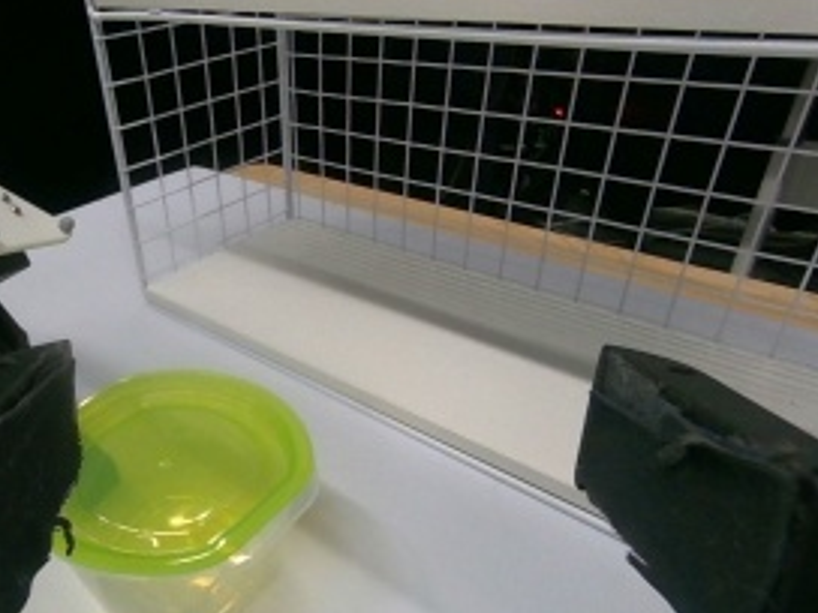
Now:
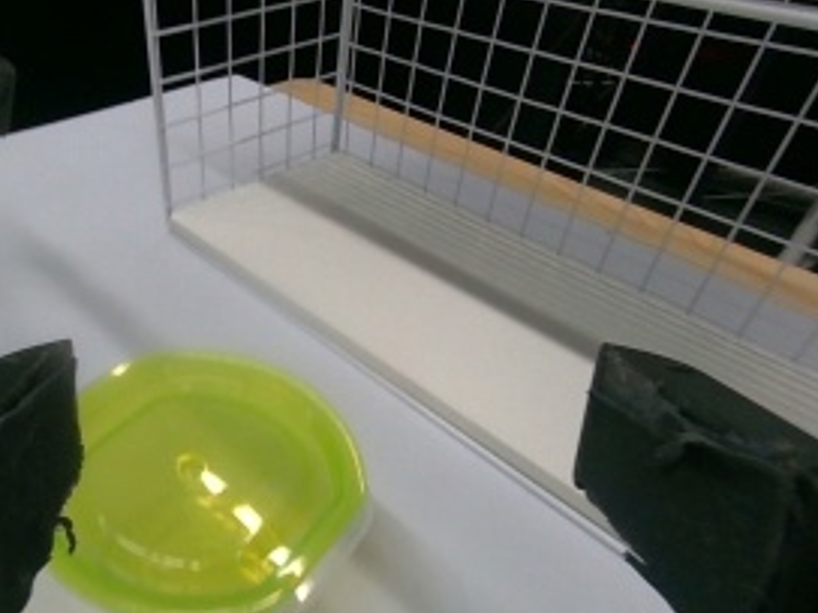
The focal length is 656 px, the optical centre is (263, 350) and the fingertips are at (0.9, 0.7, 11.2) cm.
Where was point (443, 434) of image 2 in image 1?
[408, 438]
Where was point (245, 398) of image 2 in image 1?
[214, 406]
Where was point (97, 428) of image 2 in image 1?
[89, 433]
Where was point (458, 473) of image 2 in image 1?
[425, 469]
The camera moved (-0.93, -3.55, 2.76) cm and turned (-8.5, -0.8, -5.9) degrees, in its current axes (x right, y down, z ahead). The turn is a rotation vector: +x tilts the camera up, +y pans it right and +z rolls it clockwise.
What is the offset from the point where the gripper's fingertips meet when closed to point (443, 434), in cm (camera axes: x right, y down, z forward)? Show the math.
In image 1: (408, 438)
Lens distortion: small
Corrected for the turn = (408, 438) rotated by (8.5, 0.8, 5.9) degrees = (411, 355)
Shift in y = 355 - 434 = -79 px
Pixels from centre = 355 - 350 = 5 px
Depth = (focal length * move down - pixels from centre * move ahead) / shift = (656 * (-3.55) - 5 * 2.76) / (-79) = (-2328.8 - 13.8) / (-79) = -2342.6 / (-79) = 29.7 cm
Right of the camera = (x - centre x) * depth / focal length = (443 - 263) * 29.7 / 656 = 8.1 cm
Down from the camera = (y - centre y) * depth / focal length = (434 - 350) * 29.7 / 656 = 3.8 cm
From the fingertips = (right, down, depth) - fingertips = (8.1, 3.8, 29.7) - (0.9, 0.7, 11.2) = (7.2, 3.1, 18.5) cm
Between the fingers? no
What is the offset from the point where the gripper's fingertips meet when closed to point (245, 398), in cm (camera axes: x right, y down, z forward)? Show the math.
In image 1: (214, 406)
Lens distortion: small
Corrected for the turn = (214, 406) rotated by (8.5, 0.8, 5.9) degrees = (223, 304)
Shift in y = 304 - 398 = -94 px
Pixels from centre = 304 - 350 = -46 px
Depth = (focal length * move down - pixels from centre * move ahead) / shift = (656 * (-3.55) - (-46) * 2.76) / (-94) = (-2328.8 - (-126.96)) / (-94) = -2201.84 / (-94) = 23.4 cm
Right of the camera = (x - centre x) * depth / focal length = (245 - 263) * 23.4 / 656 = -0.6 cm
Down from the camera = (y - centre y) * depth / focal length = (398 - 350) * 23.4 / 656 = 1.7 cm
From the fingertips = (right, down, depth) - fingertips = (-0.6, 1.7, 23.4) - (0.9, 0.7, 11.2) = (-1.5, 1.0, 12.2) cm
Between the fingers? no
